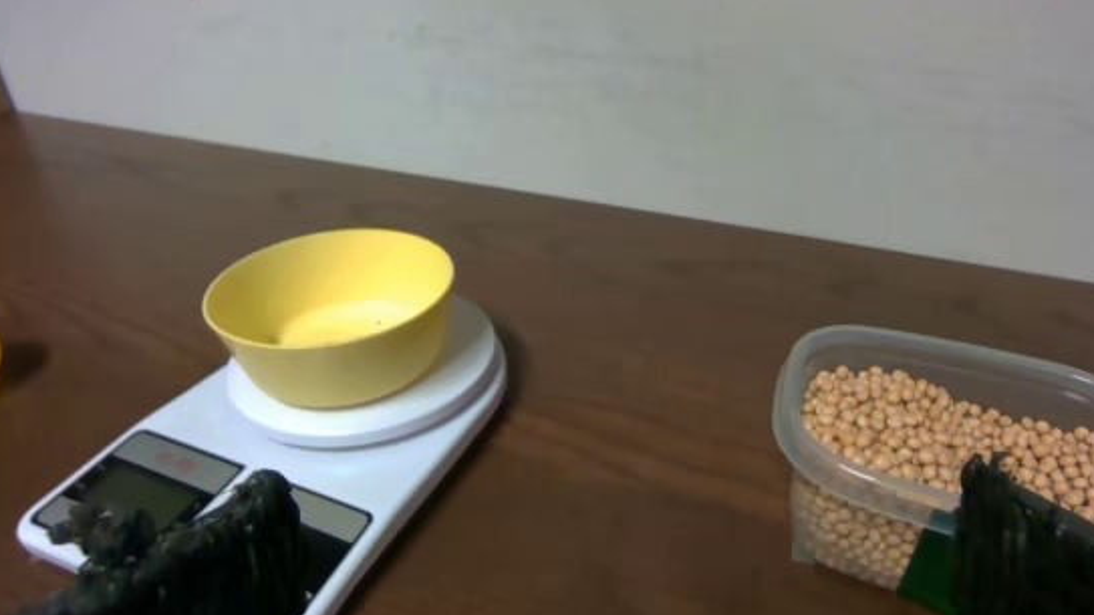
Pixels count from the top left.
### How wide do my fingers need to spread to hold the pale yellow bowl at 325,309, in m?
around 0.110 m

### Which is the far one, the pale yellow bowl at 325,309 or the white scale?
the pale yellow bowl

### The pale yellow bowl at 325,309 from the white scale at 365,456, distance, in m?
around 0.104 m

